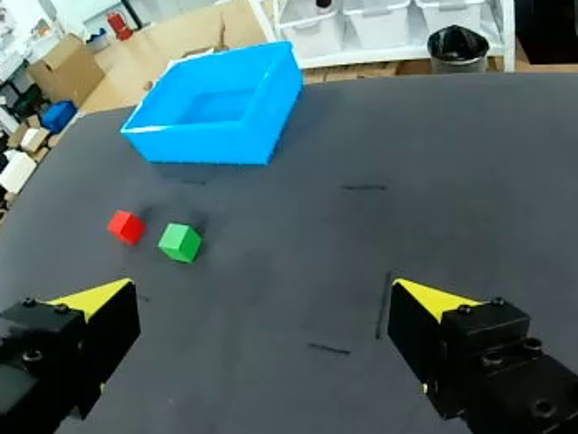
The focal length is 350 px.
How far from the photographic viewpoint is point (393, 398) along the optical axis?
0.739 feet

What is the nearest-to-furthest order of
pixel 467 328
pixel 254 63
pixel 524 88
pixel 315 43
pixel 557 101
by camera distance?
pixel 467 328 < pixel 557 101 < pixel 524 88 < pixel 254 63 < pixel 315 43

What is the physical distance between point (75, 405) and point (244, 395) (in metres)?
0.215

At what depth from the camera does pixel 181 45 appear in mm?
2606

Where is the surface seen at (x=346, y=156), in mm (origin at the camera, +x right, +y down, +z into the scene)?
(63, -65, 373)

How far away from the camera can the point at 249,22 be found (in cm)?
237.2

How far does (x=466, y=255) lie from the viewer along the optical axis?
0.264 metres

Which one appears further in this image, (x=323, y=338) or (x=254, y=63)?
(x=254, y=63)

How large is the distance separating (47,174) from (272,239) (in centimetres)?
61.3

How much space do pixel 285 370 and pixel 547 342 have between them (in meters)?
0.205

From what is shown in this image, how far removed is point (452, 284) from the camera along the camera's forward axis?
0.256 metres

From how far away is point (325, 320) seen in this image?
28.2 cm

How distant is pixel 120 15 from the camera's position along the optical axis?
3.320m

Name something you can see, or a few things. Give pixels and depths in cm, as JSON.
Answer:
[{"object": "red cube", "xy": [125, 226], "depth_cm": 40.2}]

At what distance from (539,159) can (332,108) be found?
0.850ft

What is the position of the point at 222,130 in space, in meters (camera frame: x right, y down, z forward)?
(-0.074, -0.096, 0.375)

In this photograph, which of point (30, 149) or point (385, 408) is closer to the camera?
point (385, 408)

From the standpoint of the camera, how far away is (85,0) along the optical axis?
10.788 feet
